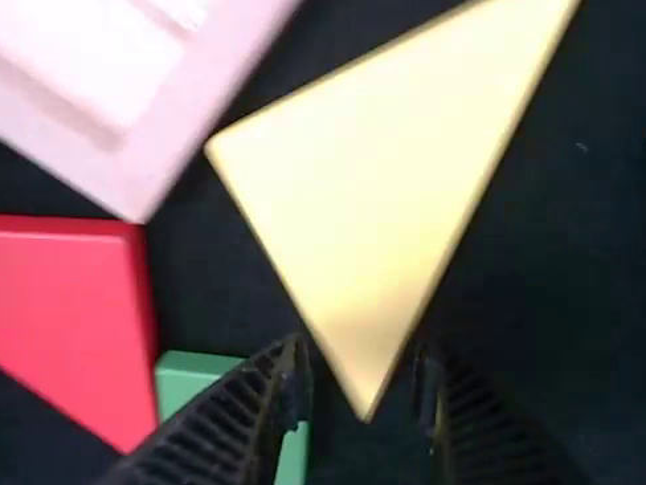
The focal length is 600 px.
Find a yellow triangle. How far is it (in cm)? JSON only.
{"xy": [358, 176], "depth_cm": 11.2}
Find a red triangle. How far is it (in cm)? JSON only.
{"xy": [45, 296], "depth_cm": 12.8}
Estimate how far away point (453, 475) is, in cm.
9.0
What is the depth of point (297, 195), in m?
0.115
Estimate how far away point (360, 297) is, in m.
0.124
